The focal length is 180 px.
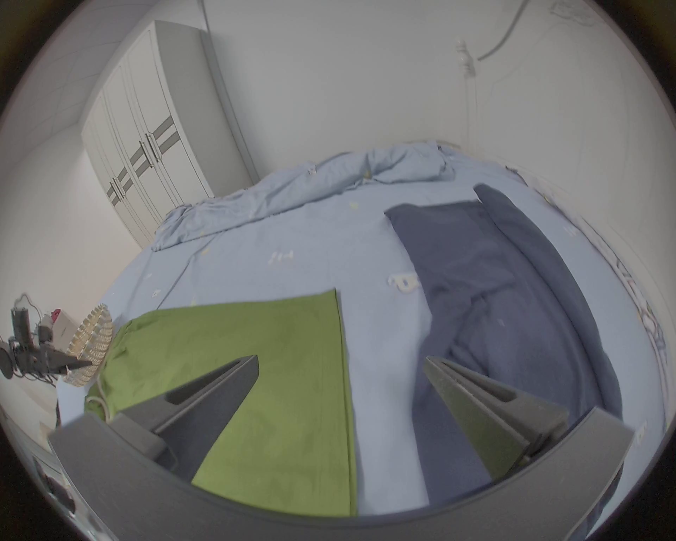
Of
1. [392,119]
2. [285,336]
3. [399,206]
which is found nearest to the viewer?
[285,336]

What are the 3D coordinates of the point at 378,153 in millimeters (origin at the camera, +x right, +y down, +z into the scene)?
(128, -370, 506)

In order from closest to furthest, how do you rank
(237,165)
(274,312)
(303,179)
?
(274,312) < (303,179) < (237,165)

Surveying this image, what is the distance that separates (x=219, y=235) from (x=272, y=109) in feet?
3.906

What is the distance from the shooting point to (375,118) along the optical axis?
103.8cm

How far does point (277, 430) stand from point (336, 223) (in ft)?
1.165

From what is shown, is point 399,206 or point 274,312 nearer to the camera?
point 274,312

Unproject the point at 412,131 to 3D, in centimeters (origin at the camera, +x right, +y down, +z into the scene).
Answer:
(54.2, -100.7, 106.0)

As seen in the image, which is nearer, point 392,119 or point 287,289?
point 287,289

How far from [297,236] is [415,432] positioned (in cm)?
36.8

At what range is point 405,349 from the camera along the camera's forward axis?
0.165m

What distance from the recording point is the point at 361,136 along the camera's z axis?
44.65 inches

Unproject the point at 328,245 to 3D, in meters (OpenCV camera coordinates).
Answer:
(-0.017, -0.045, 0.326)

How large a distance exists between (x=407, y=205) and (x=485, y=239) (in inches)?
5.82

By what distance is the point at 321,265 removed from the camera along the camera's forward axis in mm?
290

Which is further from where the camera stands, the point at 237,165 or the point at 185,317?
the point at 237,165

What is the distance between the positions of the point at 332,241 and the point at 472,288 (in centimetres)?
23.6

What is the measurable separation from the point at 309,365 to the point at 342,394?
0.148ft

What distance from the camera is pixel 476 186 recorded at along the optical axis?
0.281 meters

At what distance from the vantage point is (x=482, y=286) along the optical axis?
16.8 centimetres

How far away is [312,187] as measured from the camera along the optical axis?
0.508 meters

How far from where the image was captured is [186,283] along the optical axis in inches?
14.02

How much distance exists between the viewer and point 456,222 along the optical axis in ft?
0.869
